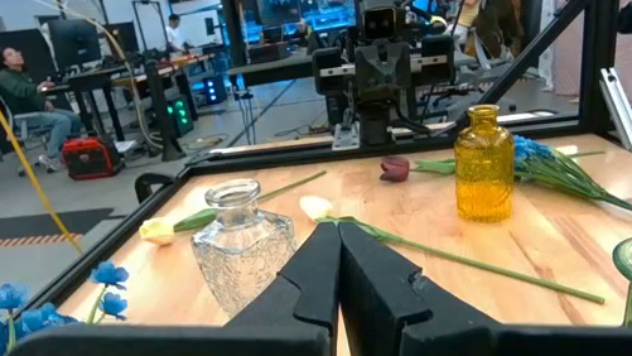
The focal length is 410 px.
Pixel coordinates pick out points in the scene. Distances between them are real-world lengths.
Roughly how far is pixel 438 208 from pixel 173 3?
579.8 cm

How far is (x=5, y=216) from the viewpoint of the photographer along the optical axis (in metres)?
3.289

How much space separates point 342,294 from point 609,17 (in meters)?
0.751

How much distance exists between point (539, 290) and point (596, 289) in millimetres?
44

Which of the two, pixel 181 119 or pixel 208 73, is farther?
pixel 208 73

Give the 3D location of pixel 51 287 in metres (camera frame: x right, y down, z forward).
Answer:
(-0.296, 0.122, 0.441)

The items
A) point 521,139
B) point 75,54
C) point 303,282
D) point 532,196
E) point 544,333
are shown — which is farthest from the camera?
point 75,54

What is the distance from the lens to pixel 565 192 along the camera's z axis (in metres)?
0.519

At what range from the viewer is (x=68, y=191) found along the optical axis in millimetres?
3725

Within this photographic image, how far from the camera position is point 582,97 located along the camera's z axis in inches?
27.52

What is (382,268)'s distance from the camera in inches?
3.07

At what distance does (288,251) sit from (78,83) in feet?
14.270

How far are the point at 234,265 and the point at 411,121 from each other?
21.16 inches

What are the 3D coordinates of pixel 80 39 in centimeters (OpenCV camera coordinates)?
(-235.4, -137.8, 395.2)

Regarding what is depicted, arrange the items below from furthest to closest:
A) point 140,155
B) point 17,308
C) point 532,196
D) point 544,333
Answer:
point 140,155 → point 532,196 → point 17,308 → point 544,333

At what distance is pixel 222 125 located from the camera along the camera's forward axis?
16.181 ft

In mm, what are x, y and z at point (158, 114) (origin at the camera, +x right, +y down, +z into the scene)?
(-1606, -648, 4090)

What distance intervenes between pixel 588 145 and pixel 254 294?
1.987 feet

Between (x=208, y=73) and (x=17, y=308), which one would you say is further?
(x=208, y=73)

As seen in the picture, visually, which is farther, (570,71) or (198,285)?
(570,71)

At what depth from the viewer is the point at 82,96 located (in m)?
4.284

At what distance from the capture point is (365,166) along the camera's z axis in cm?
71.7

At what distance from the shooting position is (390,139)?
2.478ft
